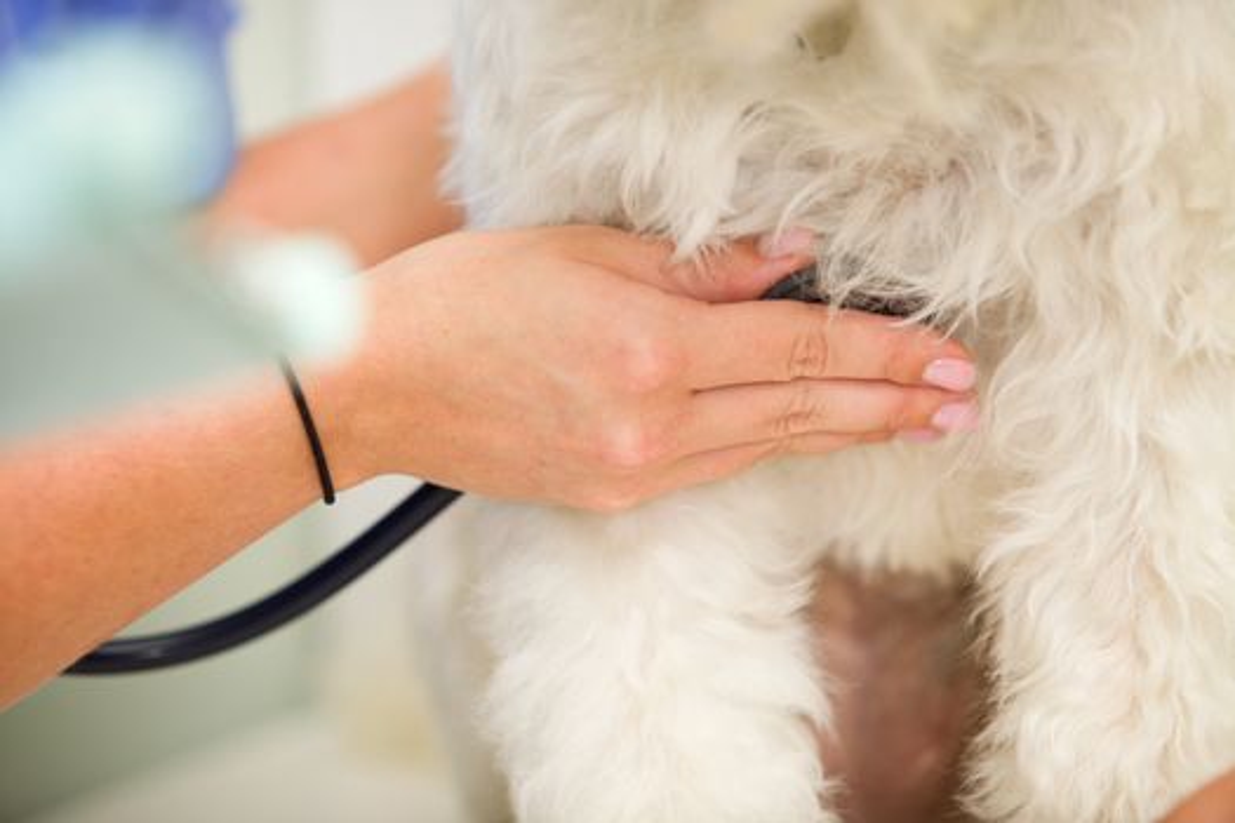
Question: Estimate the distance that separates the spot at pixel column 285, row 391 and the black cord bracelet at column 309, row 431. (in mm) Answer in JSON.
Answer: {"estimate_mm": 12}

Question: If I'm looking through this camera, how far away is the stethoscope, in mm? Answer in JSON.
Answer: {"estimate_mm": 612}

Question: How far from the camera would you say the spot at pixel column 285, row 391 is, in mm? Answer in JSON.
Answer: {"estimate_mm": 558}

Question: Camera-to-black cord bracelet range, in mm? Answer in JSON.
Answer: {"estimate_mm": 558}

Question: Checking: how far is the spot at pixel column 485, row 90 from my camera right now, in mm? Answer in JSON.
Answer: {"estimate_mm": 556}

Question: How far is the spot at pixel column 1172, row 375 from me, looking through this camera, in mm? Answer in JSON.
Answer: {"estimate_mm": 526}

